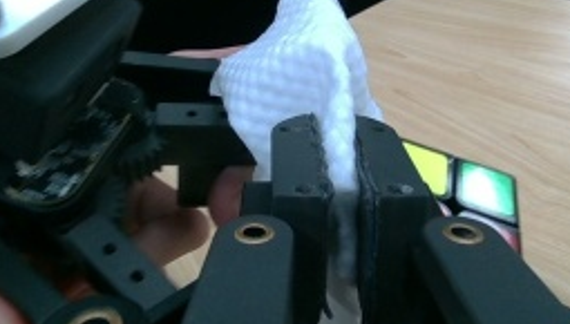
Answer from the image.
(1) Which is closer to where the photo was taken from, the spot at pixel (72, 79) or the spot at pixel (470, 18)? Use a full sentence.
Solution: Of the spot at pixel (72, 79) and the spot at pixel (470, 18), the lower depth value goes to the spot at pixel (72, 79).
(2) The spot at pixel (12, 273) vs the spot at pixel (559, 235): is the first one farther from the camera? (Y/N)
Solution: N
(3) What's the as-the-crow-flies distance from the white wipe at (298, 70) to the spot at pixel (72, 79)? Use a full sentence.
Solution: In the real scene, the white wipe at (298, 70) and the spot at pixel (72, 79) are separated by 48 millimeters, point to point.
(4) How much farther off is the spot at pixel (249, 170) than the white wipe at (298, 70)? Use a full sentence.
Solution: With the white wipe at (298, 70) set to zero depth, the spot at pixel (249, 170) sits at 55 millimeters.
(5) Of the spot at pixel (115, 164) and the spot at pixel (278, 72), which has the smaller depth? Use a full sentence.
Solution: Between the spot at pixel (115, 164) and the spot at pixel (278, 72), the lens is nearest to the spot at pixel (278, 72).
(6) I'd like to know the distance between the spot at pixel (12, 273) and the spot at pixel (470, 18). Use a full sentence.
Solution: The distance of the spot at pixel (12, 273) from the spot at pixel (470, 18) is about 524 millimeters.
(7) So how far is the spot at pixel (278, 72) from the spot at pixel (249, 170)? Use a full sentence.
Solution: The distance separating the spot at pixel (278, 72) and the spot at pixel (249, 170) is roughly 58 millimeters.
